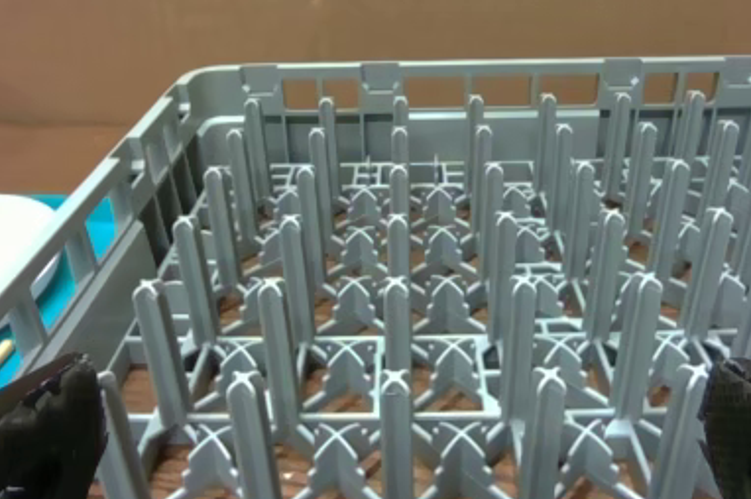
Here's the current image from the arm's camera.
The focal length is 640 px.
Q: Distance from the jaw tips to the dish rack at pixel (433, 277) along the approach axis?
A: 23.1 cm.
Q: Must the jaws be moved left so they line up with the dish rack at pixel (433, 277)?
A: No.
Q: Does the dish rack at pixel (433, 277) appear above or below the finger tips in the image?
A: Above.
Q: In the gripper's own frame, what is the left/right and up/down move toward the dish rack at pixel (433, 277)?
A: Right: 1.6 cm, then down: 14.3 cm.
